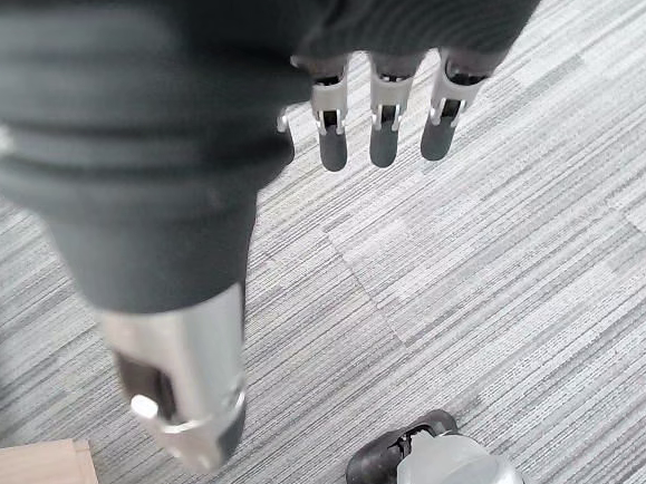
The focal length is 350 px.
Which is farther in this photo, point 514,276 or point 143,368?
point 514,276

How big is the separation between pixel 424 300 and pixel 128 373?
1.740ft

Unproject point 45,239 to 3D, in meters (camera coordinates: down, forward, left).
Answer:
(-0.005, 0.693, 0.552)

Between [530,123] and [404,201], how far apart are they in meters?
0.260

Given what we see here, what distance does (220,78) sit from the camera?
0.175 ft

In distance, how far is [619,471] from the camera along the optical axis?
455mm

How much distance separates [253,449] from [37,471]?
31.6cm

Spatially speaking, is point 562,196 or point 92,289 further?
point 562,196

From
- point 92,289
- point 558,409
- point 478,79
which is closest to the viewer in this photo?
point 92,289

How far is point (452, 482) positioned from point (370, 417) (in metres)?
0.247

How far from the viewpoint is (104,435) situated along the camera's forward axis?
0.561 meters

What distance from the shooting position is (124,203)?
57mm

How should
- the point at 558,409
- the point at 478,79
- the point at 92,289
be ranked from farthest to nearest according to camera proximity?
1. the point at 558,409
2. the point at 478,79
3. the point at 92,289

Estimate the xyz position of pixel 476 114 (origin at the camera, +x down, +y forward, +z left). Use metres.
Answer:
(-0.229, 0.653, -0.277)

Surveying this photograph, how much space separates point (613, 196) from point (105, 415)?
2.959 ft

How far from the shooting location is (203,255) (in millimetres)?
66

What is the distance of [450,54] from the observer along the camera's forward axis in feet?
0.377

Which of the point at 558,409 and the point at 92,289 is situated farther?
the point at 558,409

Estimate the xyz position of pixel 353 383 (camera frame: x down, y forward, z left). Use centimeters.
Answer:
(21.8, 53.3, -4.6)

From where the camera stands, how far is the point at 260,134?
63 mm

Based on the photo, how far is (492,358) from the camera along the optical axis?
521mm

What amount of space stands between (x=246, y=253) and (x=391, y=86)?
0.353 ft

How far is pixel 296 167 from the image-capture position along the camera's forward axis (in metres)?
0.665
